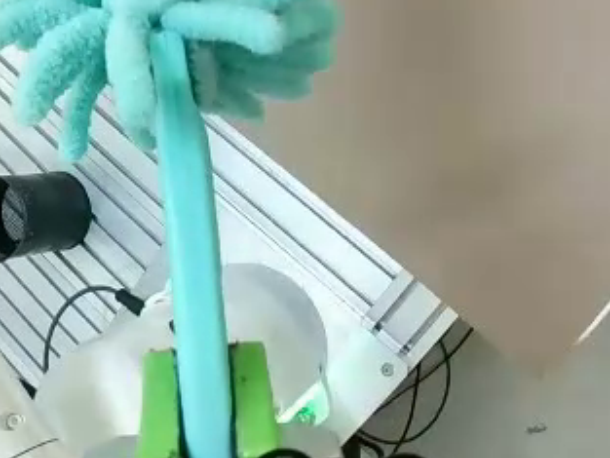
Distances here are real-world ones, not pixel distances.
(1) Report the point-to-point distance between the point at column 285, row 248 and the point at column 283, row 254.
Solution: 0.5 centimeters
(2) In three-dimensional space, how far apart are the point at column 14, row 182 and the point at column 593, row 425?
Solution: 110.8 centimeters
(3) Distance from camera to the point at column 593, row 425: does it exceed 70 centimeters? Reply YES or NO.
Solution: YES
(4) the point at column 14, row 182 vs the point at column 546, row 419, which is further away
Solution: the point at column 546, row 419
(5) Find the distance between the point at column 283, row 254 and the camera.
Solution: 60.3 centimeters
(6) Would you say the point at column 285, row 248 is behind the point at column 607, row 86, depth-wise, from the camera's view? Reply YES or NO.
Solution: YES
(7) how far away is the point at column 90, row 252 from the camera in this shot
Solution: 67.9 centimeters
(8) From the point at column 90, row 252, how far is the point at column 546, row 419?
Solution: 95.2 centimeters
